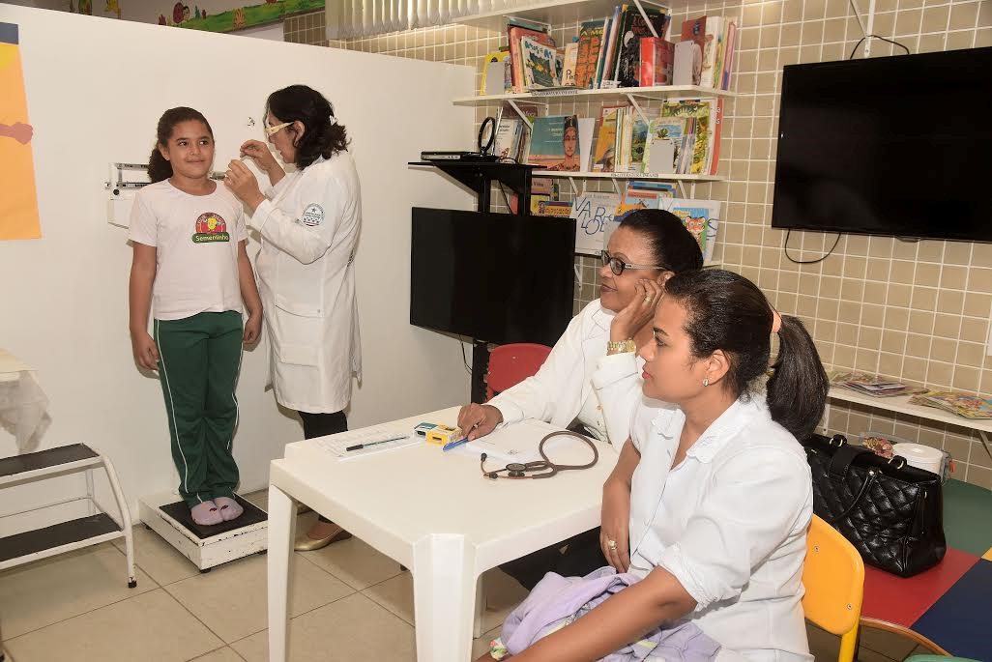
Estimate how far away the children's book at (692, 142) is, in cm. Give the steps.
Endpoints: (690, 99), (691, 174)
True size ≈ 30.0 cm
Size in pixels = √((691 - 690)² + (174 - 99)²) = 75 px
Focal length ≈ 790 px
Distance = focal length · true size / size in pixels = 790 · 30.0 / 75 = 316.0 cm
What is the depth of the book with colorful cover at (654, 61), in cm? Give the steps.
Endpoints: (653, 36), (653, 86)
True size ≈ 19.8 cm
Size in pixels = 86 - 36 = 50 px
Distance = focal length · true size / size in pixels = 790 · 19.8 / 50 = 312.8 cm
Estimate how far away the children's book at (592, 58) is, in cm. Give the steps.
Endpoints: (594, 20), (581, 88)
True size ≈ 29.5 cm
Size in pixels = √((594 - 581)² + (88 - 20)²) = 69 px
Distance = focal length · true size / size in pixels = 790 · 29.5 / 69 = 337.8 cm
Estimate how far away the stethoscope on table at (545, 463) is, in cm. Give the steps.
Endpoints: (480, 470), (595, 445)
True size ≈ 26.6 cm
Size in pixels = √((595 - 480)² + (470 - 445)²) = 118 px
Distance = focal length · true size / size in pixels = 790 · 26.6 / 118 = 178.1 cm
